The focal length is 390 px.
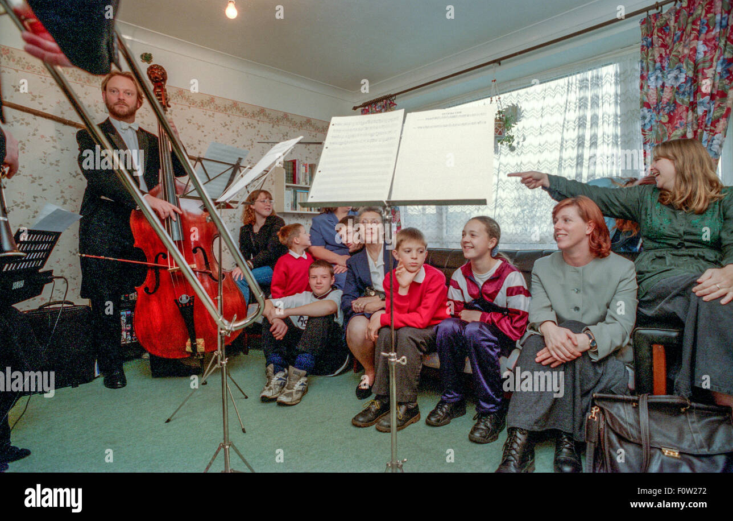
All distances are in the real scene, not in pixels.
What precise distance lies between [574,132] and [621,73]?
501mm

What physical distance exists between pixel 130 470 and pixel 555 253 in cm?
188

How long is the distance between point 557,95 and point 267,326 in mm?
3056

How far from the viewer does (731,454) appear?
45.2 inches

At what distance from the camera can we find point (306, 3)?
2.82 m

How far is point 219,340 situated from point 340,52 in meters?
3.29

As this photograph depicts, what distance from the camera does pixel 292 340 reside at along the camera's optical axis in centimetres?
223

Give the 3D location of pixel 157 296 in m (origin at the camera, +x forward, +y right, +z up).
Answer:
(1.93, -1.04, -0.18)

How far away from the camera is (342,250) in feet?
9.19

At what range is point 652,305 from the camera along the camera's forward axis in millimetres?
1510

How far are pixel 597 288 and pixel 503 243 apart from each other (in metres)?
2.11

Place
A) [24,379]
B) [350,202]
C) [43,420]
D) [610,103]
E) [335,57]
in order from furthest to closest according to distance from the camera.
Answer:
[335,57] → [610,103] → [43,420] → [24,379] → [350,202]

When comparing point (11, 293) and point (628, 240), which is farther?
point (628, 240)

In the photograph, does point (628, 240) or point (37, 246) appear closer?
point (37, 246)

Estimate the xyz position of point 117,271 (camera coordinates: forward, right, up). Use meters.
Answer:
(2.29, -1.47, -0.06)

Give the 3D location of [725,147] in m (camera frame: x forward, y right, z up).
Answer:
(2.55, 2.35, 0.74)

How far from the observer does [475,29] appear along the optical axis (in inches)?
126

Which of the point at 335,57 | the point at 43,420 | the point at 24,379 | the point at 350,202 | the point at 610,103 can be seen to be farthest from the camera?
the point at 335,57

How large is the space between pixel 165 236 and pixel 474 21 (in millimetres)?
3184

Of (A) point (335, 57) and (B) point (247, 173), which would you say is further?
(A) point (335, 57)

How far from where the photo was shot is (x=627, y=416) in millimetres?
1195

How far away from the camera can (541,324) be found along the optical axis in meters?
1.53

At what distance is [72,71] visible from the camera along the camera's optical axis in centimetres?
297
